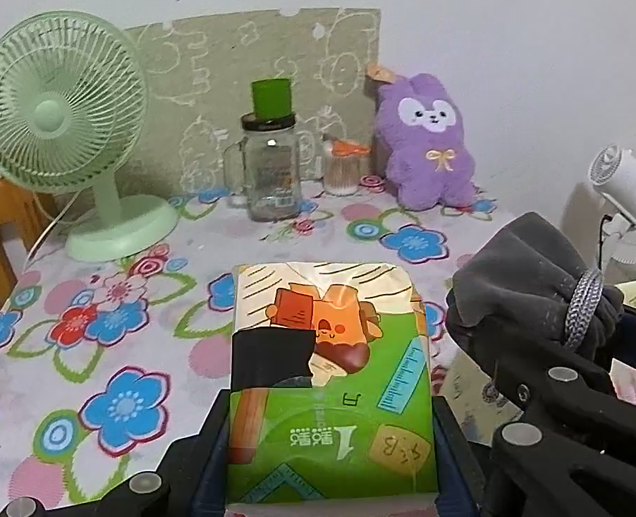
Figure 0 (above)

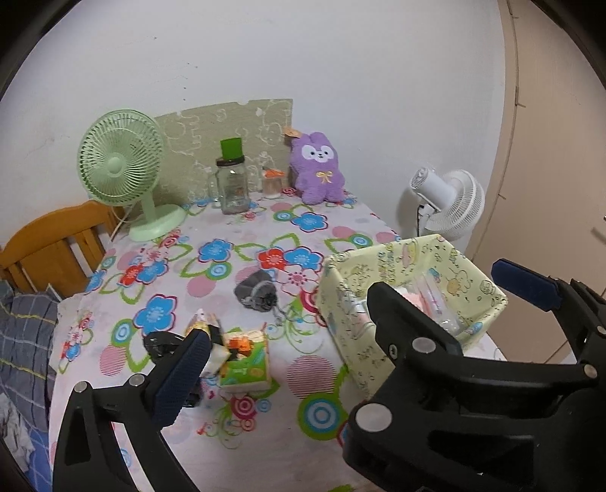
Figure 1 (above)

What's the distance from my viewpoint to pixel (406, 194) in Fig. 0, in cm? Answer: 60.0cm
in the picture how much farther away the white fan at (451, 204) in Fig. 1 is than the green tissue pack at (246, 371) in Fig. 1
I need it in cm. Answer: 44.8cm
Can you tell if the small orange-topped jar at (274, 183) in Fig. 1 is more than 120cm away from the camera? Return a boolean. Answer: False
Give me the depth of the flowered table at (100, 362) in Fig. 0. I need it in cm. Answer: 36.7cm
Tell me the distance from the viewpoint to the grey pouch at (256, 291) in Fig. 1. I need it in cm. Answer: 30.4cm
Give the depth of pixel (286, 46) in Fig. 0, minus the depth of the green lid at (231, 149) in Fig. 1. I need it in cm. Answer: 13.1cm
